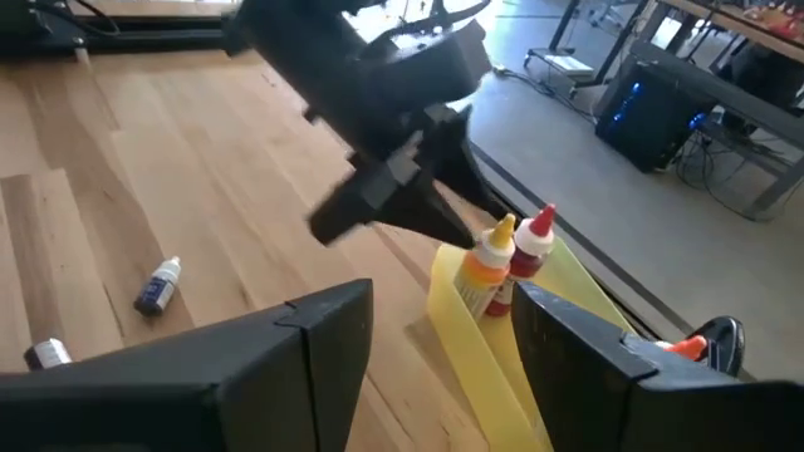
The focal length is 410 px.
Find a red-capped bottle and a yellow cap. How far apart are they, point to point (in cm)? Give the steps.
Red-capped bottle: pixel (534, 237), depth ≈ 31.1 cm
Yellow cap: pixel (504, 230), depth ≈ 29.1 cm
Offset across the image ≈ 2.8 cm
Depth offset = 31.1 - 29.1 = 2.0 cm
Straight-line distance = sqrt(offset across the image^2 + depth offset^2) = sqrt(2.8^2 + 2.0^2) = 3.4 cm
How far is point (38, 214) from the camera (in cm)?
33.4
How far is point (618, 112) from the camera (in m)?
2.609
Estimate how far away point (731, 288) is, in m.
1.930
